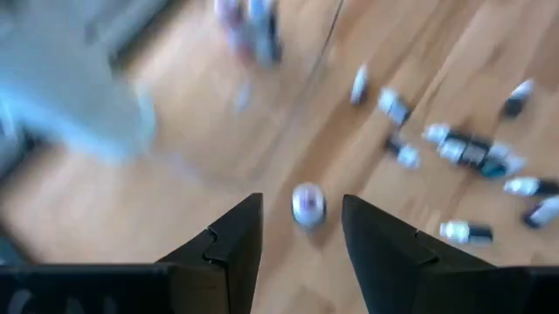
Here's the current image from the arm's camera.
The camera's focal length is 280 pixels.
Where's the bottle cap relative to the claw, left or right?

Aligning the TCP with the bottle cap requires a shift to the right.

tcp to the bottle cap along the approach axis, how far
No need to be exact.

For the fingertips to be even with the bottle cap, the arm must advance 208 millimeters.

